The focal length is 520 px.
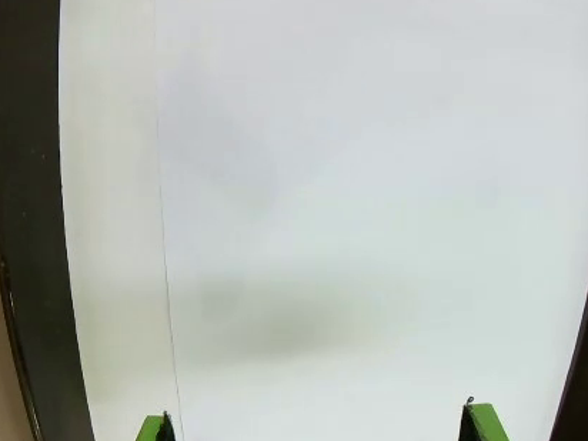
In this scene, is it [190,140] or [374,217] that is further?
[374,217]

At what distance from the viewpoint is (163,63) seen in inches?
5.95

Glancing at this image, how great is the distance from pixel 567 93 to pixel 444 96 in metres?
0.070

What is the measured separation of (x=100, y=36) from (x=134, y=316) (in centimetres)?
9.2

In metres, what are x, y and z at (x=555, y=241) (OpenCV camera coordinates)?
(0.125, 0.009, 0.226)

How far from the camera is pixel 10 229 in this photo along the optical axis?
0.432 ft

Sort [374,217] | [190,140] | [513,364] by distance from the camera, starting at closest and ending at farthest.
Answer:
[190,140] → [374,217] → [513,364]

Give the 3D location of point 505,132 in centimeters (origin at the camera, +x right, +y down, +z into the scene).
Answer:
(8.7, -3.8, 20.0)

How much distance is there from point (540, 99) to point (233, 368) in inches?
6.65

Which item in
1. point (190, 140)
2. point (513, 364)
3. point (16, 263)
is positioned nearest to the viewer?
point (16, 263)

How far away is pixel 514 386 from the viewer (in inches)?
9.61

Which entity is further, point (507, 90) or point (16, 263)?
point (507, 90)

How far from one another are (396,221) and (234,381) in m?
0.086

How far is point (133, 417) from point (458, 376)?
0.483ft

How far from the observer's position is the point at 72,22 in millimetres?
139

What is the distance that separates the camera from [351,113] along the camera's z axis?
17.6 centimetres

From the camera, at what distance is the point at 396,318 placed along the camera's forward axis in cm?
20.5

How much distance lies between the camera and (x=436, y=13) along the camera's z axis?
17.6cm

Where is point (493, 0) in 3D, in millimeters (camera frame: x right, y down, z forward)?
(78, -88, 182)

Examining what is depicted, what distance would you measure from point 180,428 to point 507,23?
20.7 centimetres

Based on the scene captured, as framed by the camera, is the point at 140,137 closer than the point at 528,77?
Yes

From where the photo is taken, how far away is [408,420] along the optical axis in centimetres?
22.4

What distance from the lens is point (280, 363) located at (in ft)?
0.631
